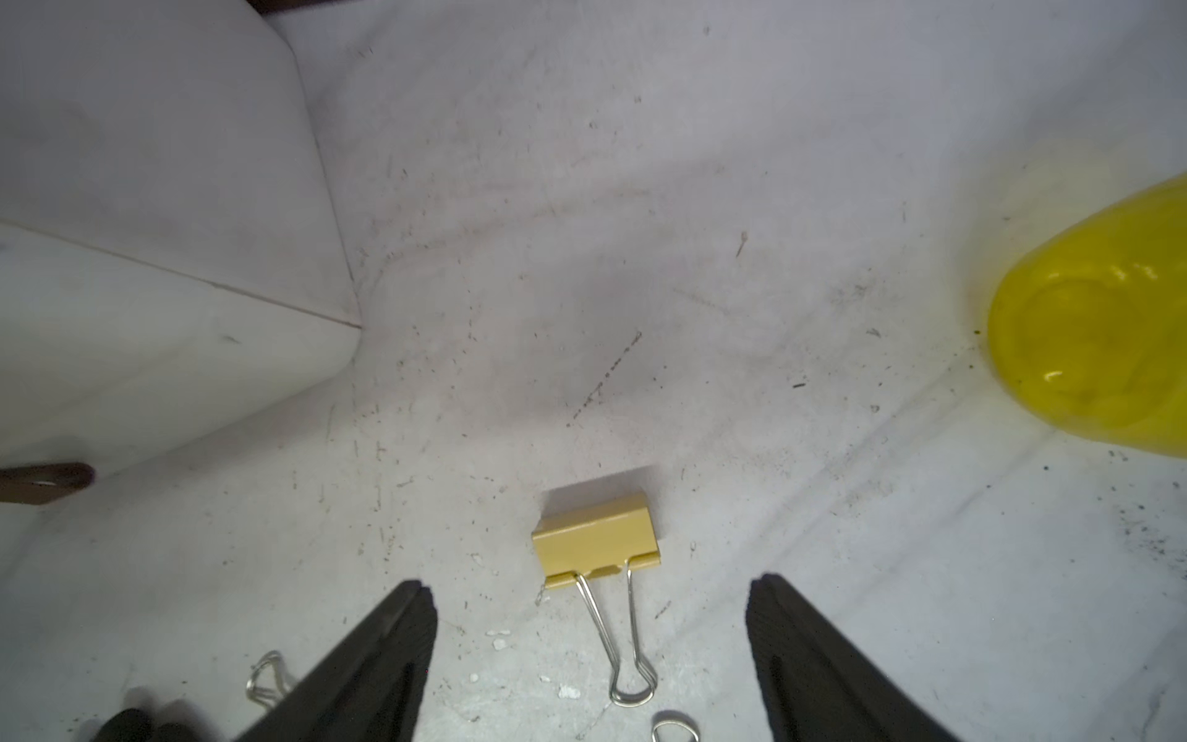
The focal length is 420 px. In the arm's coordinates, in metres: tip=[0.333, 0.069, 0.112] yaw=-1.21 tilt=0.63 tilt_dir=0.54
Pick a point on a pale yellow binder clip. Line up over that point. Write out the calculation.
Pale yellow binder clip: pixel (597, 537)
Going straight down, the gripper lands at: (612, 522)
Offset right in the picture ≈ -0.007 m
Offset up in the picture ≈ -0.006 m
Picture right, in the arm's axes = (cos(yaw), sin(yaw)) = (cos(-1.21), sin(-1.21)) = (0.353, -0.936)
Picture up, in the arm's axes = (-sin(yaw), cos(yaw)) = (0.936, 0.353)
Move = offset right × picture right + offset up × picture up = -0.007 × (0.353, -0.936) + (-0.006) × (0.936, 0.353) = (-0.008, 0.004) m
New position = tip + move = (0.333, 0.069) + (-0.008, 0.004) = (0.325, 0.073) m
Distance to move = √((-0.008)² + 0.004²) = 0.009 m
Lined up before the move (within 0.02 m)? 0.009 < 0.02, so yes
